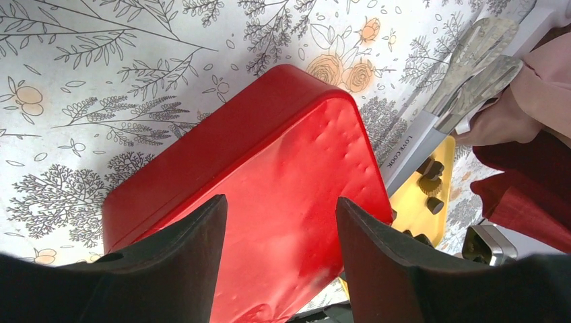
To reach the yellow tray seen at (415, 220), the hand has to go right.
The camera depth at the yellow tray seen at (415, 220) is 47.7 centimetres.
The lateral move that lines the hand up with the red box seen at (276, 153) is 0.4 centimetres left.
